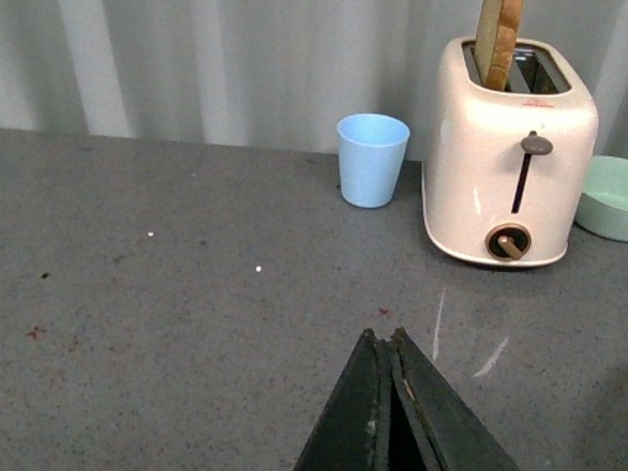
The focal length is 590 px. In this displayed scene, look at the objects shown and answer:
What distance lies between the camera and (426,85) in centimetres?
68.7

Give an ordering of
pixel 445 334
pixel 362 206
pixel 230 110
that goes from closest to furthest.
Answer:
pixel 445 334 → pixel 362 206 → pixel 230 110

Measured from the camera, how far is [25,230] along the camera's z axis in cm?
59.5

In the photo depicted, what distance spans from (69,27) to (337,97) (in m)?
0.34

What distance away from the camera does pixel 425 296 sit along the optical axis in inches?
20.30

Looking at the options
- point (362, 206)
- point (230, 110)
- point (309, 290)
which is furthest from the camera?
point (230, 110)

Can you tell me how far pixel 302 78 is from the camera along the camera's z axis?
0.71 metres

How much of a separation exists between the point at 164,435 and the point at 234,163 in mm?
393

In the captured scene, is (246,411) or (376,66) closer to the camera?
(246,411)

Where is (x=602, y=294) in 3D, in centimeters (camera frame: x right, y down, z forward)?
(26.0, 5.3, 52.1)

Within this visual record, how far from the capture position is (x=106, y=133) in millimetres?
781

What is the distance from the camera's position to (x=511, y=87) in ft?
1.68

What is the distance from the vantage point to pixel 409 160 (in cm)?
74.0

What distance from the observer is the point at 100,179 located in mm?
686

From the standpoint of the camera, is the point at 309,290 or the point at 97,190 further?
the point at 97,190

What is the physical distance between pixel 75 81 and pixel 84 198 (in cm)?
20.4

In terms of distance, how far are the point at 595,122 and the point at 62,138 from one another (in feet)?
2.11

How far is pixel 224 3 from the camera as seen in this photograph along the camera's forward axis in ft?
2.15

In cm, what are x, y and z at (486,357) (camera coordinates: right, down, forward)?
(13.6, 9.6, 45.8)

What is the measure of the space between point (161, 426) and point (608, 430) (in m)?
0.31

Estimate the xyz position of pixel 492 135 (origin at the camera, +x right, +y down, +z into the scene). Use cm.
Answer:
(14.5, -8.1, 47.0)

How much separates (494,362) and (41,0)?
0.66 metres

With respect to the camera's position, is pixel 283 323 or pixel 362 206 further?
pixel 362 206
